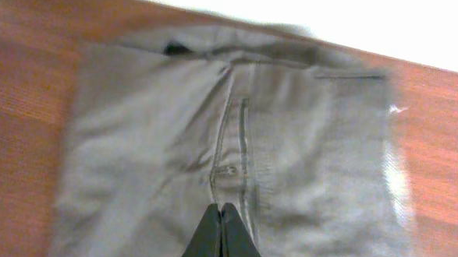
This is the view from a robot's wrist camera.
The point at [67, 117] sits 23.3 cm from the camera.
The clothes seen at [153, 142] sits 23.3 cm from the camera.
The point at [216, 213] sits 8.3 cm from the camera.
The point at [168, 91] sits 24.1 cm from the camera.
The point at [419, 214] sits 23.1 cm from the camera.
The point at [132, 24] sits 25.0 cm from the camera.
